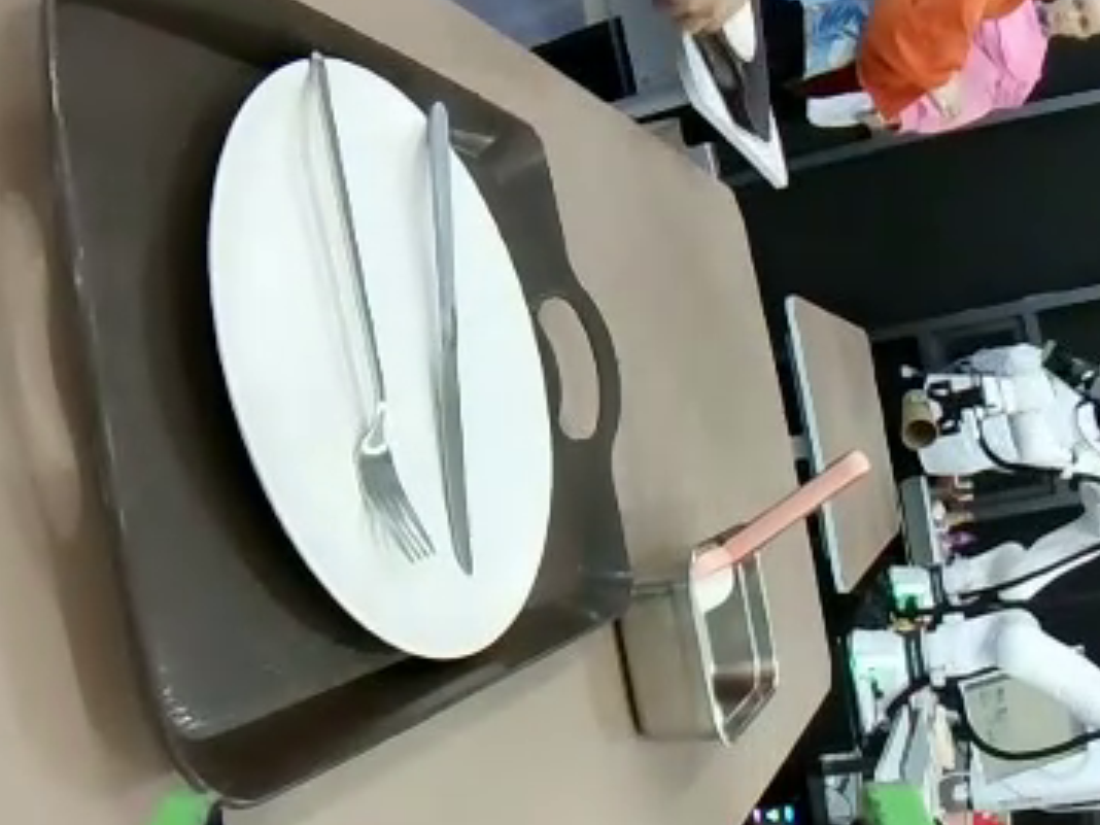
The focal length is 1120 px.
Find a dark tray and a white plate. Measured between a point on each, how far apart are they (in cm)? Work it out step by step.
Dark tray: pixel (270, 687), depth: about 37.7 cm
White plate: pixel (285, 316), depth: about 39.9 cm
Difference across the image: about 13.2 cm
Depth difference = 39.9 - 37.7 = 2.2 cm
Straight-line distance = sqrt(difference across the image^2 + depth difference^2) = sqrt(13.2^2 + 2.2^2) = 13.4 cm
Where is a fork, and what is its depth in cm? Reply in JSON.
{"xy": [387, 502], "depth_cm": 44.6}
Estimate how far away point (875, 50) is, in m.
2.015
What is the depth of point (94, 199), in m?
0.334
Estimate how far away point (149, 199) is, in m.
0.359
